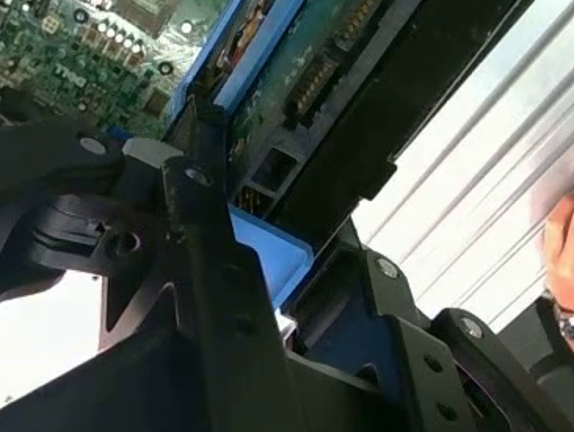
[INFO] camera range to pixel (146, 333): 3.3 inches
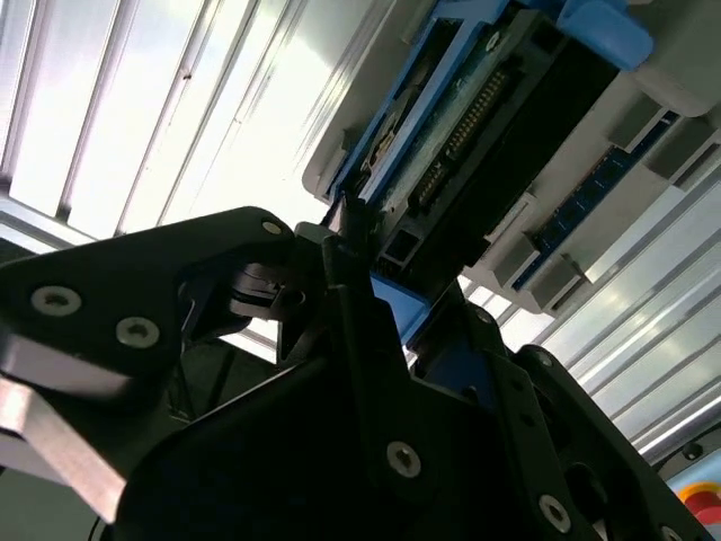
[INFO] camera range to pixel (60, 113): 10.9 inches
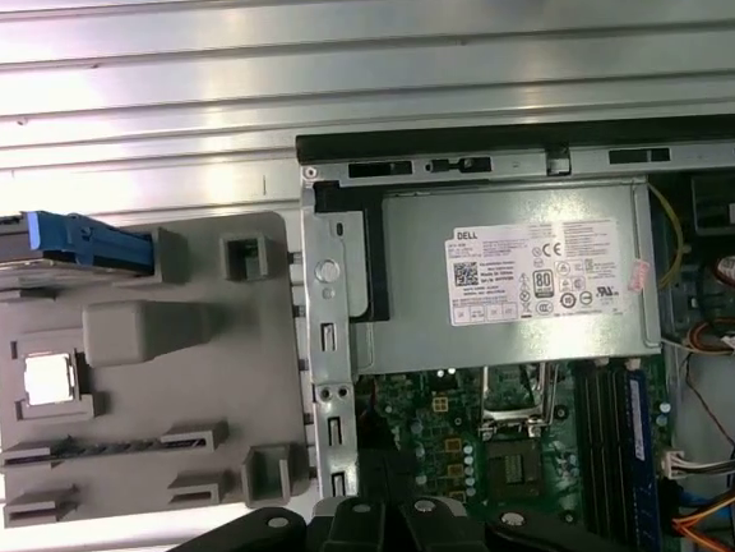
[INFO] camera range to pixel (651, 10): 15.8 inches
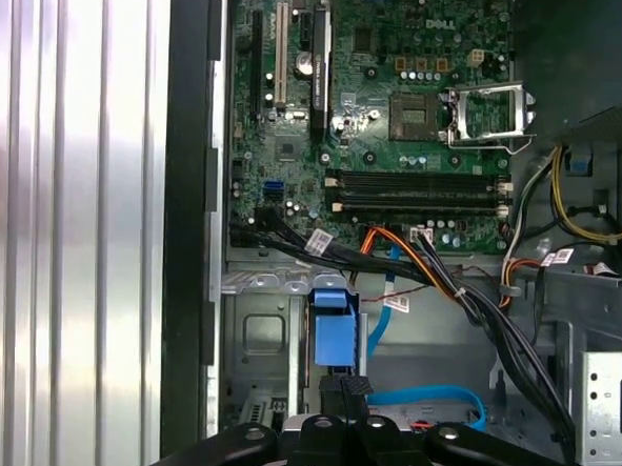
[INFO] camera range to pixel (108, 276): 14.7 inches
